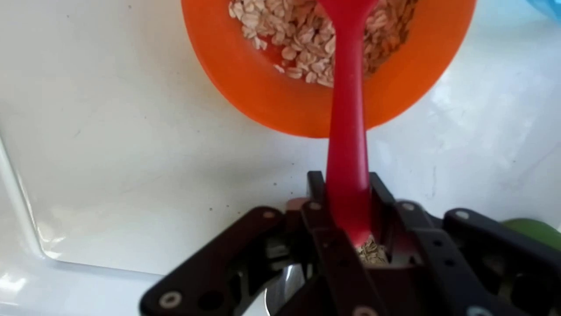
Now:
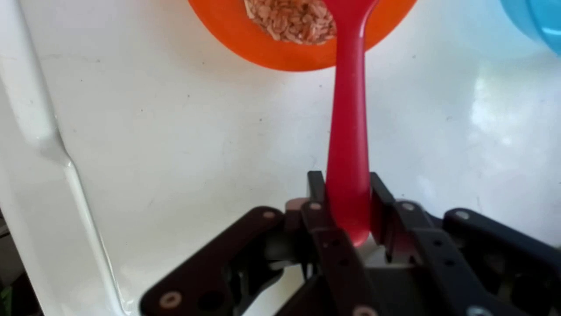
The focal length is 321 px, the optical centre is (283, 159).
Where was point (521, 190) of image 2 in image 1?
[477, 167]
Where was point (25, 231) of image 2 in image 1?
out of view
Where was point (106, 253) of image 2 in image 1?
[23, 190]
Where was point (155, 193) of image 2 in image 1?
[84, 126]
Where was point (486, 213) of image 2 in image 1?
[439, 186]
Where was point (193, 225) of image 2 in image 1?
[128, 168]
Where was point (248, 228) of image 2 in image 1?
on the gripper
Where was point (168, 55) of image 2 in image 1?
out of view
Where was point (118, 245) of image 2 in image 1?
[37, 182]
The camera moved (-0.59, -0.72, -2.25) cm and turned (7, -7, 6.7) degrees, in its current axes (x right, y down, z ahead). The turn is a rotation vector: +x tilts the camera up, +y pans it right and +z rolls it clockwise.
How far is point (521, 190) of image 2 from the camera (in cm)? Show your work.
Same point in image 1: (477, 167)
Lens distortion: small
Corrected for the turn = (477, 167) rotated by (-7, 7, -6.7) degrees = (539, 182)
Disparity in x = 539 - 521 = 18 px
Pixels from centre = 539 - 283 = 256 px
Depth = (focal length * move right - pixels from centre * move ahead) / disparity = (321 * (-0.59) - 256 * (-2.25)) / 18 = (-189.39 - (-576)) / 18 = 386.61 / 18 = 21.5 cm
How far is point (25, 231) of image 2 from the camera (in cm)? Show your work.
Same point in image 1: out of view, so can't triangulate
Estimated depth ≈ 29.6 cm
